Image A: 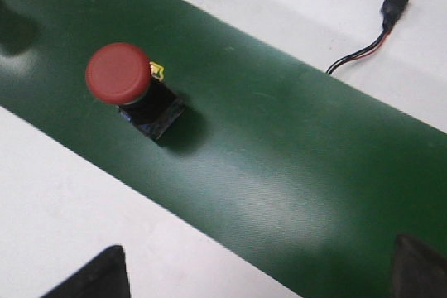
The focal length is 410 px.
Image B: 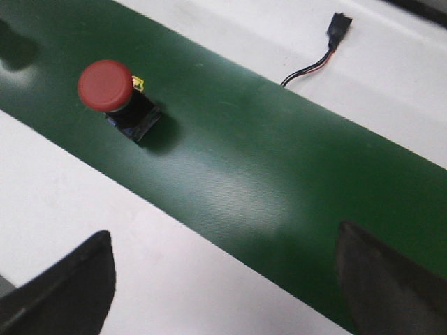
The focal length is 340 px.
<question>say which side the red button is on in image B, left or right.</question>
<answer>left</answer>
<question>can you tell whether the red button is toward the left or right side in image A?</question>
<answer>left</answer>
